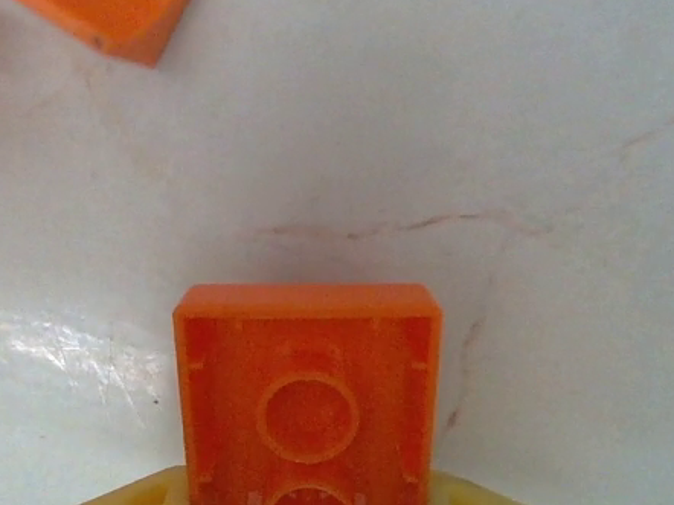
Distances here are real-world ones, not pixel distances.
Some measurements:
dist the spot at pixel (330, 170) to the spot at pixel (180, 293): 3.1 centimeters.
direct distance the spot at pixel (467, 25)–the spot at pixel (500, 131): 1.6 centimeters.
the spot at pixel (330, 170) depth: 9.2 centimeters.
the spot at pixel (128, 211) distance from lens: 9.4 centimeters.
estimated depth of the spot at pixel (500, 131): 9.1 centimeters.
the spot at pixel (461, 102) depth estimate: 9.0 centimeters.
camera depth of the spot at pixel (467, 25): 8.8 centimeters.
